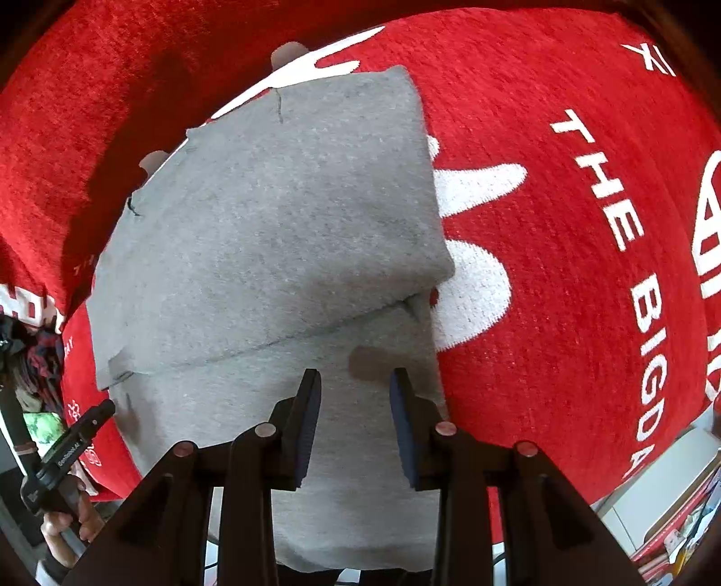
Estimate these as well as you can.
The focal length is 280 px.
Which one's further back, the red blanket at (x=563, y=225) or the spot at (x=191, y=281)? the spot at (x=191, y=281)
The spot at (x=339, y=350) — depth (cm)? around 16.5 cm
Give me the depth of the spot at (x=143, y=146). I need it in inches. around 7.4 in
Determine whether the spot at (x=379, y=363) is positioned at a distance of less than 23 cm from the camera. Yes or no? yes
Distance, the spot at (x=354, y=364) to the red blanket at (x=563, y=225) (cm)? around 15.3 cm
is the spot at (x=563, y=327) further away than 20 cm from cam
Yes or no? no
